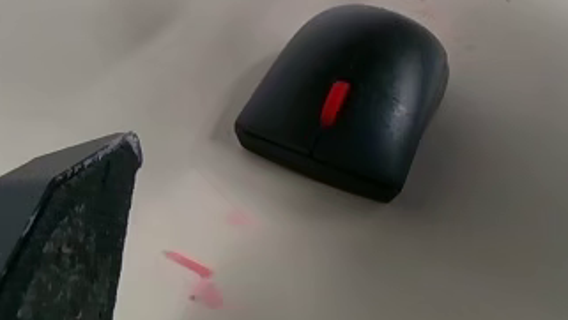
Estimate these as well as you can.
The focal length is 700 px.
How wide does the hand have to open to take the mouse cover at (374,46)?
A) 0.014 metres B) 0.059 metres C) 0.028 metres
B
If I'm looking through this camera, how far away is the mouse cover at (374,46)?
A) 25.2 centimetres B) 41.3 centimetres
A
